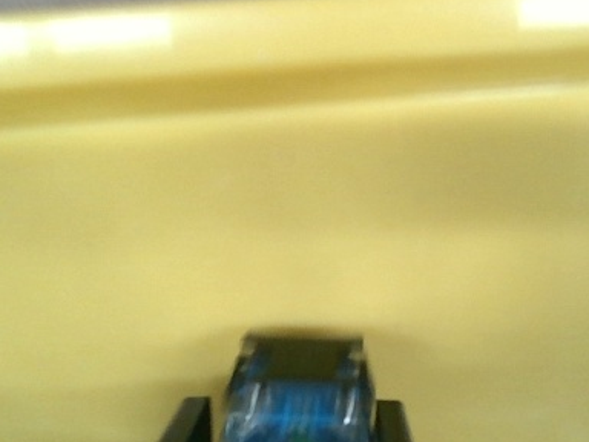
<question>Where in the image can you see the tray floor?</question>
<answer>(299, 184)</answer>
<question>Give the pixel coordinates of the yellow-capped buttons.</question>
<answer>Yellow-capped buttons not visible.</answer>
